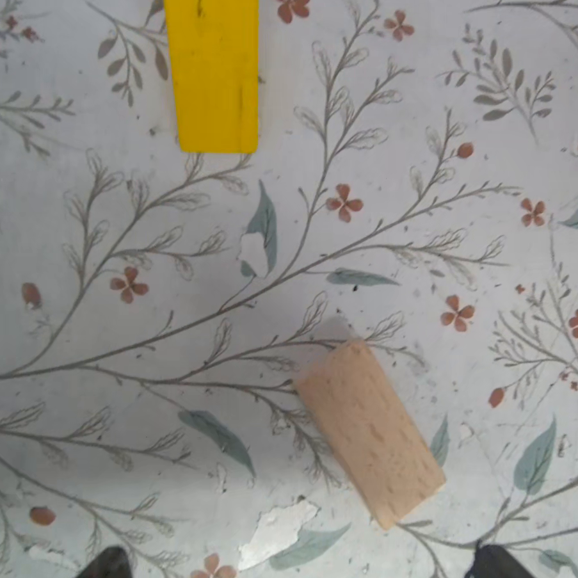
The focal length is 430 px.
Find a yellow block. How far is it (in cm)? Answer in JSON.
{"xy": [211, 45], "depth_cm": 14.3}
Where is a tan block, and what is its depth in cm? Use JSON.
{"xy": [368, 434], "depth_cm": 15.4}
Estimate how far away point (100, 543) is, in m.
0.151
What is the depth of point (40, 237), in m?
0.154
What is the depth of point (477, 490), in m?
0.174
